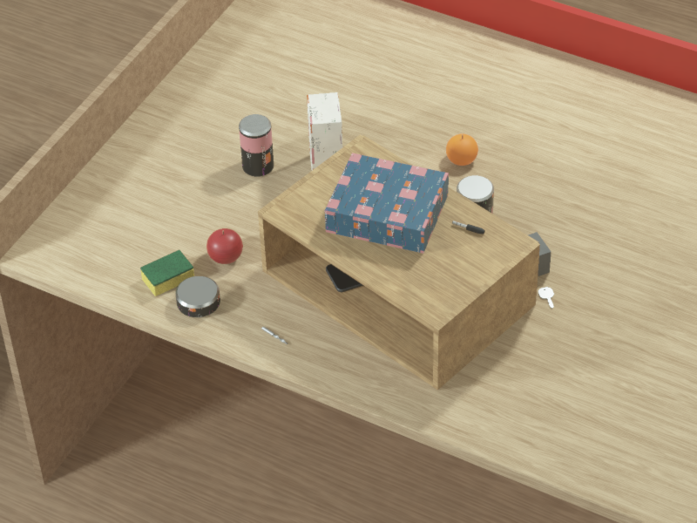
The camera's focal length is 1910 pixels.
depth of the box at (387, 202)
a) 0.47 m b) 3.57 m c) 0.92 m d) 1.81 m
=> b
Range to point (390, 182)?
a) 3.61 m b) 6.78 m
=> a
What's the z-distance of the sponge at (166, 272) from the camera?
a) 3.72 m b) 2.10 m c) 0.67 m d) 1.19 m
=> a
Is point (440, 469) farther from the camera than the can at (198, 296), or is it the other way around?
a) the can at (198, 296) b) point (440, 469)
=> b
